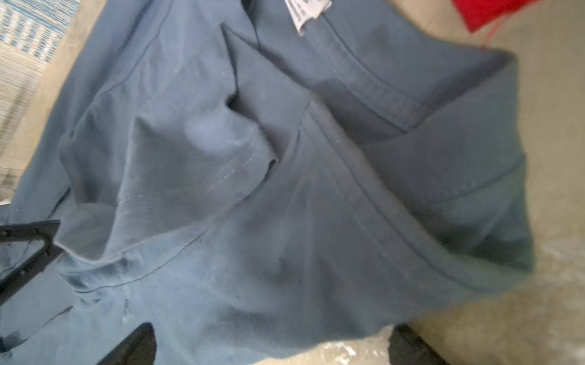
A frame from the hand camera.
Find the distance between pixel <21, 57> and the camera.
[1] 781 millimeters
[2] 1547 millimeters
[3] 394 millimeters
[3]
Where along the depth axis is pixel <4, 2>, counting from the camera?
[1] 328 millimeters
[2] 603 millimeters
[1]
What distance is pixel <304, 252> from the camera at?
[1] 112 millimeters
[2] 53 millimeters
[1]
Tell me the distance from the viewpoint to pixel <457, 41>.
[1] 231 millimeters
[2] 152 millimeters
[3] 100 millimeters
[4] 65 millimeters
[3]
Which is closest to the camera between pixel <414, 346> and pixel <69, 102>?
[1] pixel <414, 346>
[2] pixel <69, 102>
[1]
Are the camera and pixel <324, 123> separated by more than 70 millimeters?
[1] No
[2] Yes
[2]
